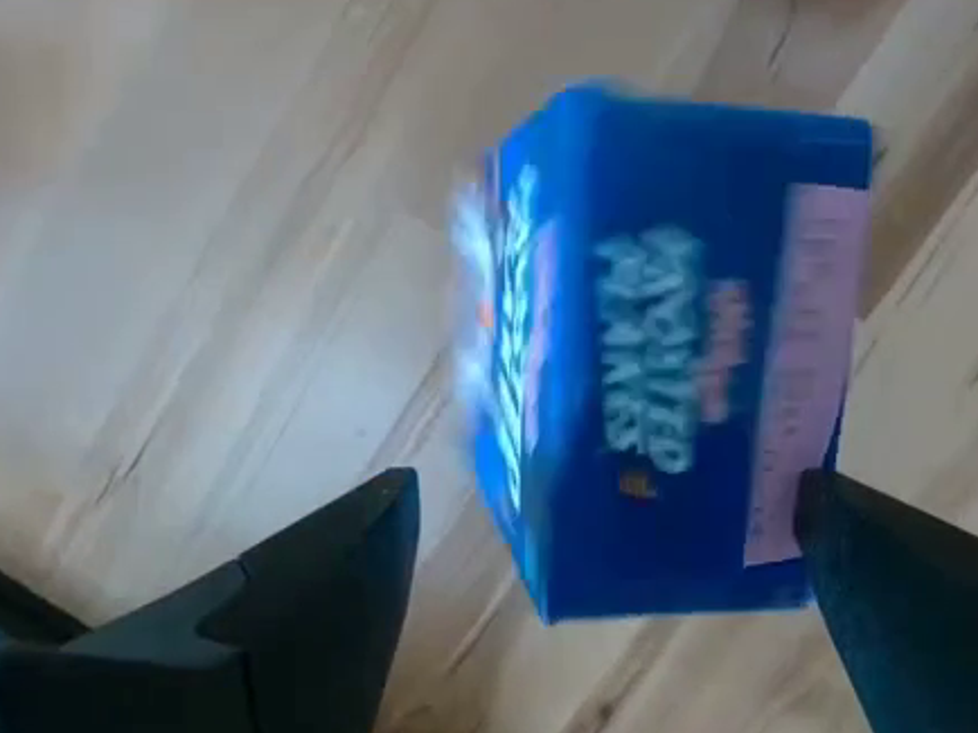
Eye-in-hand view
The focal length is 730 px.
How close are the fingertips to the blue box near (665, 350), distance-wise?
About 2.7 cm.
